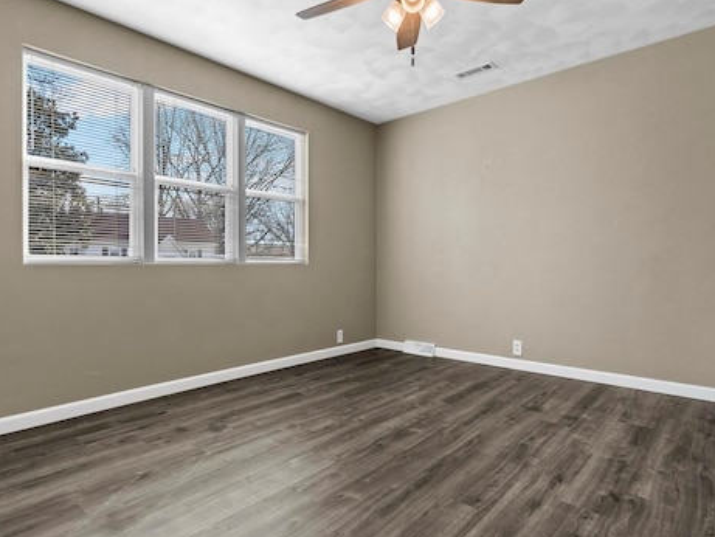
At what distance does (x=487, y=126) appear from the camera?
4.64 meters

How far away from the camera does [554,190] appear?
4.21 m

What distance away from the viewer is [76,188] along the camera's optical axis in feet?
9.97

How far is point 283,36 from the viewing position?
3.41 m

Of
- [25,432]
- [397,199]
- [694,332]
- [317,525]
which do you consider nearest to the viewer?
[317,525]

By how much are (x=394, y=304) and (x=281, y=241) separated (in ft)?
5.70

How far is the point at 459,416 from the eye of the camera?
121 inches

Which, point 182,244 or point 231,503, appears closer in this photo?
point 231,503

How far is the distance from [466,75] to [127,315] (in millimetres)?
3704

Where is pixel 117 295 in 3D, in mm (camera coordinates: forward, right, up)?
(3232, -1839, -207)

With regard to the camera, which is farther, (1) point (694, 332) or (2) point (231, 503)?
(1) point (694, 332)

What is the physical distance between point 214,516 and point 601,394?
10.3ft

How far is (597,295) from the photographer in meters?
3.97

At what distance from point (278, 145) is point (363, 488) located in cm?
352

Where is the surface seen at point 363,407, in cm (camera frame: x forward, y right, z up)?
(326, 4, -105)

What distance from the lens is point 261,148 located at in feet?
14.3

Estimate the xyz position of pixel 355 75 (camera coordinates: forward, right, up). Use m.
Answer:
(4.14, -0.02, 1.85)

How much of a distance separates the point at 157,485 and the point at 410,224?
395 cm

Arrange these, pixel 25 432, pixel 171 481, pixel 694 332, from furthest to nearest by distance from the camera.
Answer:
pixel 694 332 > pixel 25 432 > pixel 171 481

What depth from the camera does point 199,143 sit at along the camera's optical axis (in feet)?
12.5

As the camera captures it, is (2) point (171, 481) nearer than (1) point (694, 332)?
Yes

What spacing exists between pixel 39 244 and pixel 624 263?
4.59m

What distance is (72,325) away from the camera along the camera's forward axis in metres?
2.99
